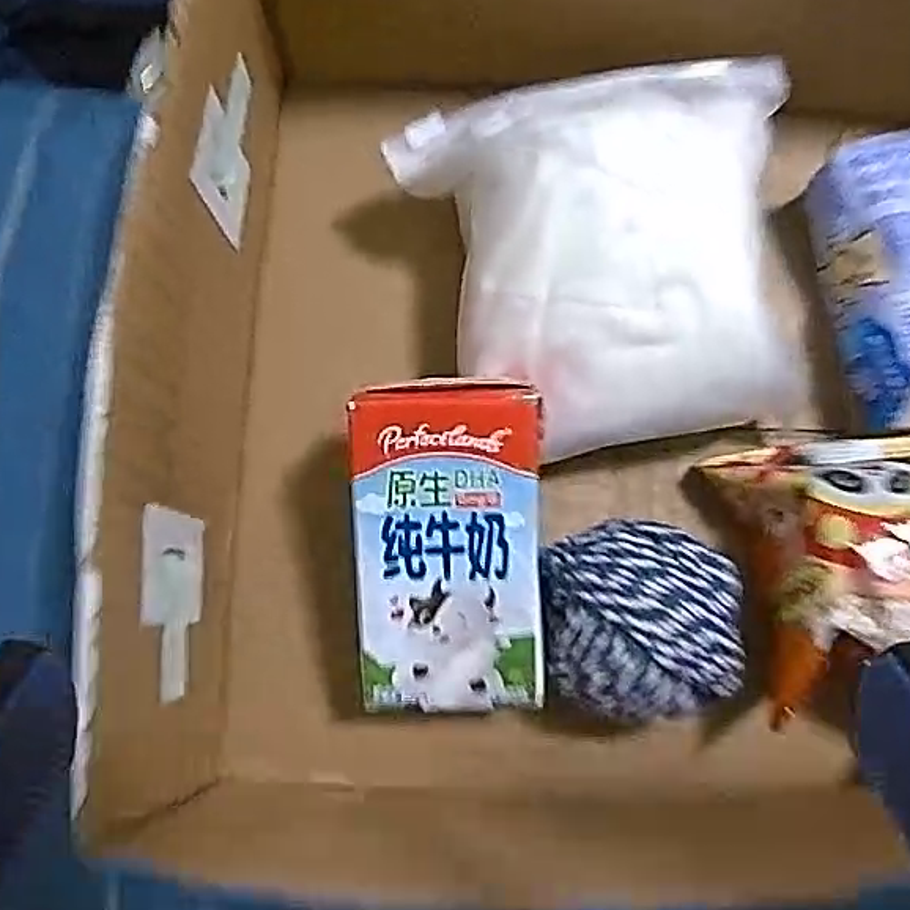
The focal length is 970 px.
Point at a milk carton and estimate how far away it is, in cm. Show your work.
Pixel: (449, 558)
Endpoints: (443, 378), (449, 715)
Size in the image = sqrt((449 - 443)^2 + (715 - 378)^2) = 337 px
True size: about 9.9 cm
Distance from the camera = focal length * true size / size in the image = 970 * 9.9 / 337 = 28.5 cm
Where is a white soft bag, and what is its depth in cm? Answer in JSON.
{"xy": [614, 274], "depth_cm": 28.5}
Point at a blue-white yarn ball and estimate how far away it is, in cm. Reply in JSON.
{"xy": [646, 621], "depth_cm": 26.1}
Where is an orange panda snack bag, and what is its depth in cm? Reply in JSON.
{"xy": [835, 542], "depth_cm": 26.8}
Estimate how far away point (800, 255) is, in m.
0.336
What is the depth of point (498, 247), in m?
0.296
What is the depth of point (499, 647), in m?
0.270
